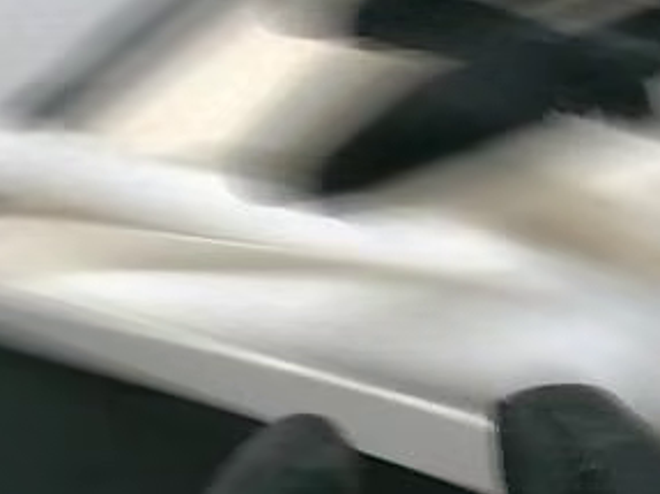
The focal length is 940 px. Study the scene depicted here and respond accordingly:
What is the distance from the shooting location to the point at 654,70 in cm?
16.9

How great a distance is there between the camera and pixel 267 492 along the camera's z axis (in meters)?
0.078

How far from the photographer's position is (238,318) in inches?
12.68

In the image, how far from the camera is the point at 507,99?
0.172m

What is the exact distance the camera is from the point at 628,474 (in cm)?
7.1

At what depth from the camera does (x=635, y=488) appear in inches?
2.72

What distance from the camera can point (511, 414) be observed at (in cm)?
8.9

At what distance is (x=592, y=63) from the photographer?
0.171 meters
